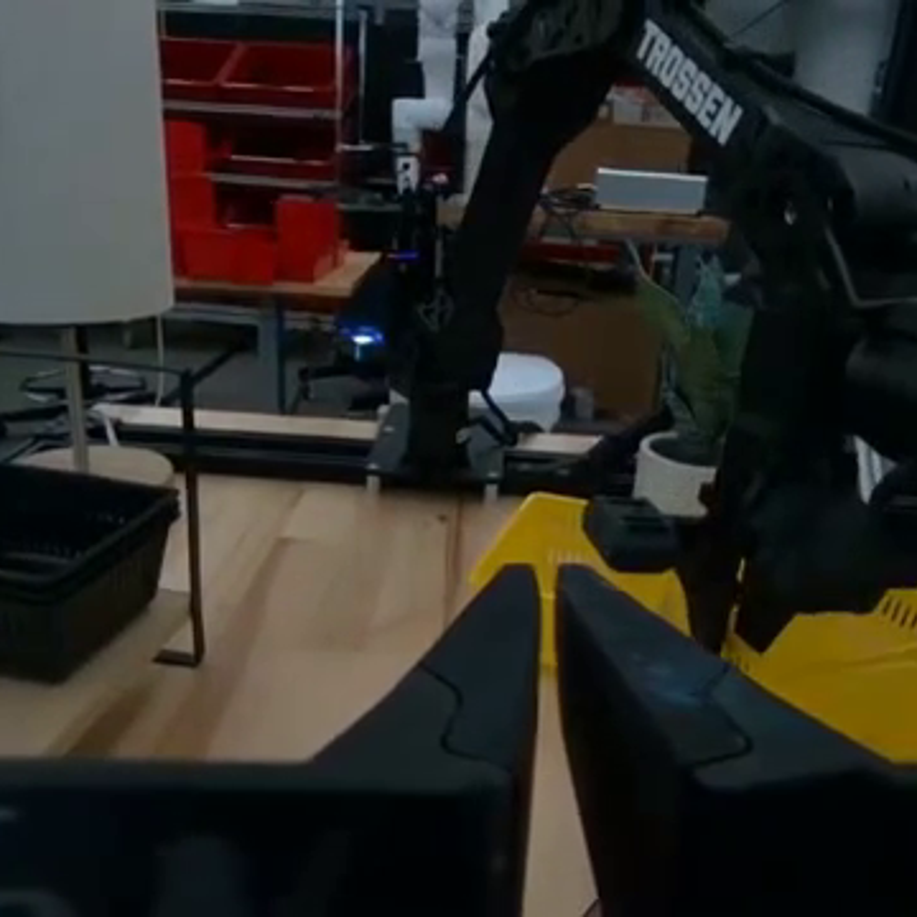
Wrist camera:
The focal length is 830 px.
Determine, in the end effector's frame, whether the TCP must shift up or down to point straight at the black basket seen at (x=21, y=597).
down
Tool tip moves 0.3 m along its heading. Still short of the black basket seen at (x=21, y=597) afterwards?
no
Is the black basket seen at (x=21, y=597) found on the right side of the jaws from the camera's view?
no
